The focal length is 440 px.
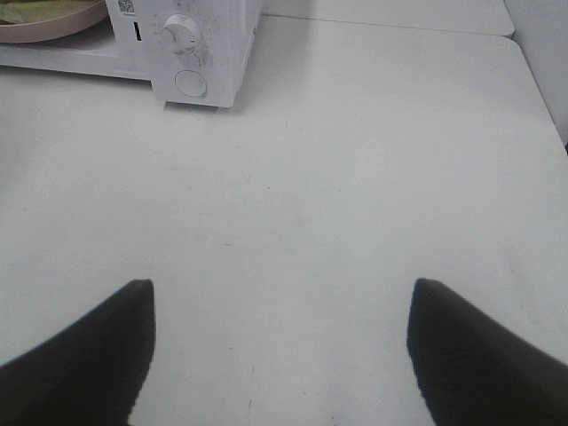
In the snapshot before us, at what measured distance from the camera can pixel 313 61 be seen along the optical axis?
2.021 feet

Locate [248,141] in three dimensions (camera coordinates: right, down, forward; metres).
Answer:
(-0.040, -0.063, 0.511)

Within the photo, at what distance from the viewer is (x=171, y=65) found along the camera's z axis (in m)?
0.482

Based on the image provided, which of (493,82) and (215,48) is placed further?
(493,82)

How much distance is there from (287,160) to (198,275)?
0.167 meters

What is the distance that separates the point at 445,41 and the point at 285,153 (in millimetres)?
344

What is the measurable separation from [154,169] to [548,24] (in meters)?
0.543

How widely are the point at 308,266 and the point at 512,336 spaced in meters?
0.327

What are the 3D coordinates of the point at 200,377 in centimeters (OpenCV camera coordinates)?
(-6.5, 14.1, 34.5)

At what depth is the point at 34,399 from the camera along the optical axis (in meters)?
0.065

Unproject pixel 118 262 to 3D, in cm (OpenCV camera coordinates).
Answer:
(-15.0, 6.0, 40.6)

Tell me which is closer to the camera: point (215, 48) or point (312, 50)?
point (215, 48)

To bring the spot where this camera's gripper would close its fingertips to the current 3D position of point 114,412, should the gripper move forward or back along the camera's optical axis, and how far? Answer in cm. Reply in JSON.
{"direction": "back", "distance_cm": 2.7}

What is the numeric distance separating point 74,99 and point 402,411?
487mm

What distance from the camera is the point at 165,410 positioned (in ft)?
1.083

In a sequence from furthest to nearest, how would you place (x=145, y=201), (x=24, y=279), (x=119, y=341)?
(x=145, y=201) → (x=24, y=279) → (x=119, y=341)

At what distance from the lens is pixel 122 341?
0.096m

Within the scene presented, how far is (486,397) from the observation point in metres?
0.083

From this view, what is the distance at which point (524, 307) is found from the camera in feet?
1.295

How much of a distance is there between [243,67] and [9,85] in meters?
0.290

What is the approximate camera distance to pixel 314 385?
1.130ft

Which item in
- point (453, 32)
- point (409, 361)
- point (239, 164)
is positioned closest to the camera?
point (409, 361)

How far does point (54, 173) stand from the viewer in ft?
1.536

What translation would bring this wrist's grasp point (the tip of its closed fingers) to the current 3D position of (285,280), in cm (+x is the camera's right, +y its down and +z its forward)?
(0.1, 4.5, 28.1)

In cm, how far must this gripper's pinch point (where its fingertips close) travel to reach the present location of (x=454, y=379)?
4.5

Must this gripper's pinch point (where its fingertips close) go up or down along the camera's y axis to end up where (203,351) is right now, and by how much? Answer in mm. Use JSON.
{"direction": "down", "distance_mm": 94}
